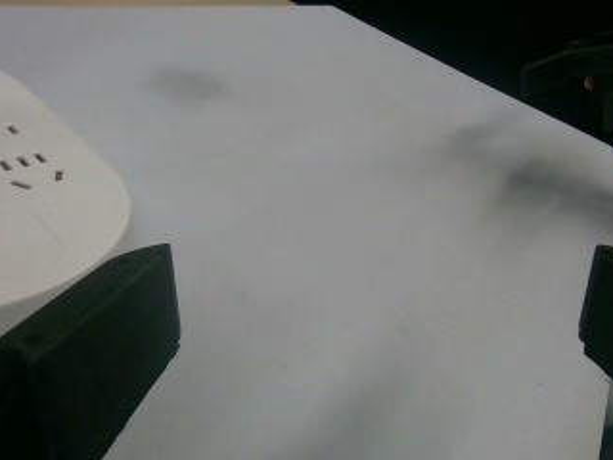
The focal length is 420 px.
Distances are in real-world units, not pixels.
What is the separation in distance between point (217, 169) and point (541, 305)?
217mm

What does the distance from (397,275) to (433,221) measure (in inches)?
2.70

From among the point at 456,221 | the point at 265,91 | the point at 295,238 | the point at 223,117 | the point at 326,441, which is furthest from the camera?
the point at 265,91

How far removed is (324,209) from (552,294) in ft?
0.511

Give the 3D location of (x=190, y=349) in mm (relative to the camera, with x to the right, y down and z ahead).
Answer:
(-46, 48, 172)

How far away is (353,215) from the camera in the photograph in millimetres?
265

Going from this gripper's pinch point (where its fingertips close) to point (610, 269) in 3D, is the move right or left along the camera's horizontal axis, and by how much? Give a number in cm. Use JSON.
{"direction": "right", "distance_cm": 4.0}

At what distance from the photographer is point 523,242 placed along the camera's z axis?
289 millimetres

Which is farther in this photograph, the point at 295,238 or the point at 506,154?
the point at 506,154

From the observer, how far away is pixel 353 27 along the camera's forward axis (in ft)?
1.883

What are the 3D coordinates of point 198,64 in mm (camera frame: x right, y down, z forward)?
(-93, -143, 367)

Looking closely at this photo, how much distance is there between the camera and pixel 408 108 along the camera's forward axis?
16.38 inches

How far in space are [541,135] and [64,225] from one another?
0.477 metres

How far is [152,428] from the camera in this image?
148 millimetres

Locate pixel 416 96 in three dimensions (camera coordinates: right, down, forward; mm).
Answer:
(120, -145, 444)

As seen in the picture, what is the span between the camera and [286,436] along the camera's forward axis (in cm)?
15.5

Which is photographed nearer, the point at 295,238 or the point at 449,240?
the point at 295,238

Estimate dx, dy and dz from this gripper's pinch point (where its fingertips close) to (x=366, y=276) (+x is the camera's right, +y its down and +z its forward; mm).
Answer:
(14, 18, 114)

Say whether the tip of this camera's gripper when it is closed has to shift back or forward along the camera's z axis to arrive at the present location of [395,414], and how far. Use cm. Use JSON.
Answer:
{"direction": "forward", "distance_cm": 5.8}

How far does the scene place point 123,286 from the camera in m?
0.073

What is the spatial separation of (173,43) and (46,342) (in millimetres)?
386

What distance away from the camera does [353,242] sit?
24.5cm

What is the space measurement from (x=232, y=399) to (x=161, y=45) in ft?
1.076

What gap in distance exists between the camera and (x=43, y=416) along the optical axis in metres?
0.057

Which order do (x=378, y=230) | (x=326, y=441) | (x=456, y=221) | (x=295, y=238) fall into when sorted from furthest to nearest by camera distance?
(x=456, y=221) > (x=378, y=230) > (x=295, y=238) > (x=326, y=441)

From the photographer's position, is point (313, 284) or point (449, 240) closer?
point (313, 284)

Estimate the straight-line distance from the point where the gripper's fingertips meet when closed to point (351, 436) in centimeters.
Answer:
8.7
